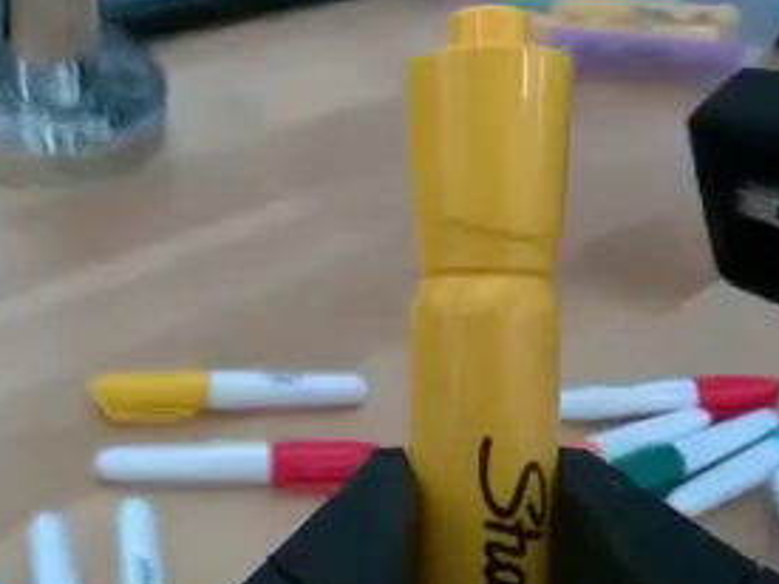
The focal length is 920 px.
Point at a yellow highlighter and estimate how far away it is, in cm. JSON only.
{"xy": [482, 375], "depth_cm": 9.2}
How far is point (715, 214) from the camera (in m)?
0.23
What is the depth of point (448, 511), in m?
0.09
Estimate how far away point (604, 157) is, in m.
0.46
